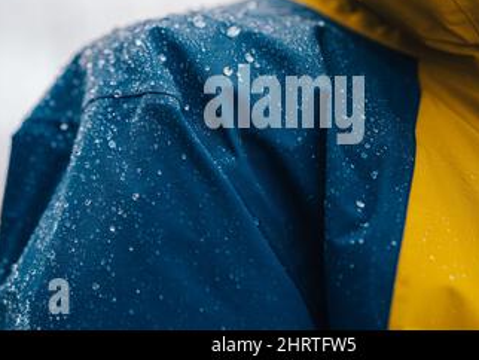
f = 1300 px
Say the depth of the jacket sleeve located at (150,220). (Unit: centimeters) The camera is 76.0 cm from the jacket sleeve located at (150,220).
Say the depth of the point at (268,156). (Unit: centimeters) The camera is 79.7 cm from the point at (268,156).
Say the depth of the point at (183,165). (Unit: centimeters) The camera is 76.9 cm from the point at (183,165).
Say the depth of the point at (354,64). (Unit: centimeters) The camera is 84.9 cm from the point at (354,64).
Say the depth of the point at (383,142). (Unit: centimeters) The camera is 81.3 cm from the point at (383,142).
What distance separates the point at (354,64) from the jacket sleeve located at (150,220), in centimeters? Straight line: 18.0 cm.
